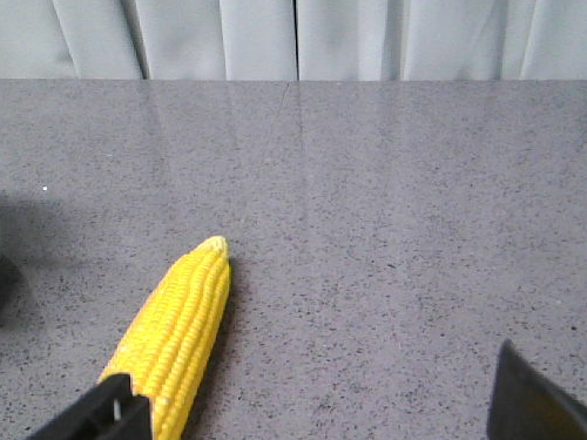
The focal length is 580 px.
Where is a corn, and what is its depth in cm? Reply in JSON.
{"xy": [175, 343], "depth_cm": 31.5}
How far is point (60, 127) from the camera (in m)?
0.639
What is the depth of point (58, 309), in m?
0.405
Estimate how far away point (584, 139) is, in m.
0.574
